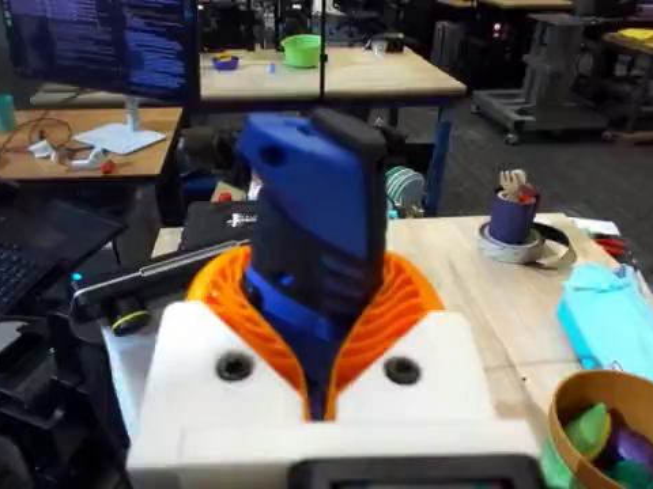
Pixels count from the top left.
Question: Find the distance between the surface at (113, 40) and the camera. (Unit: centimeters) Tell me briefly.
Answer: The range from the camera to the surface at (113, 40) is 145.0 cm.

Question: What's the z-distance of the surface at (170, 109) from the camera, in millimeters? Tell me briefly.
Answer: Relative to the camera, the surface at (170, 109) sits at a depth of 1883 mm.

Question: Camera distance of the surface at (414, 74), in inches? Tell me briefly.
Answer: The z-distance from the camera to the surface at (414, 74) is 108.7 in.

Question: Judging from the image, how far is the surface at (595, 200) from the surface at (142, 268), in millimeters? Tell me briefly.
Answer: Going straight from the surface at (595, 200) to the surface at (142, 268) covers 3566 mm.

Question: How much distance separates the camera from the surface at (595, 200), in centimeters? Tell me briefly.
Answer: From the lens, the surface at (595, 200) is about 330.2 cm away.

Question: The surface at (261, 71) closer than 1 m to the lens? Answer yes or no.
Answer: No.

